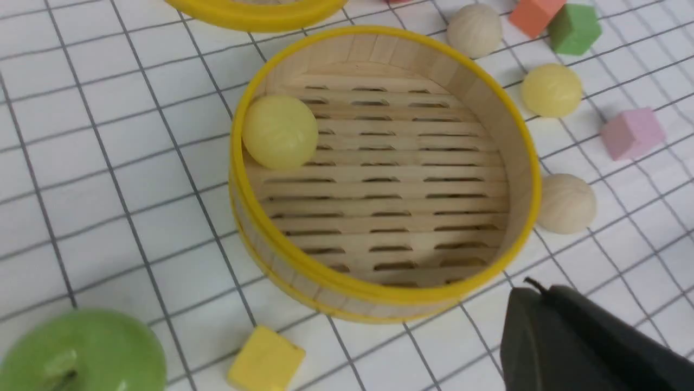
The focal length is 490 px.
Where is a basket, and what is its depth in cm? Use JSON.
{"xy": [381, 228], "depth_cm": 34.4}
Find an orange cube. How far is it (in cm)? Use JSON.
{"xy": [531, 17], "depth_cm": 48.8}
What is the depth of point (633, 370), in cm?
8.5
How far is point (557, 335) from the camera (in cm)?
9.4
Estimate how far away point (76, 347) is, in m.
0.239
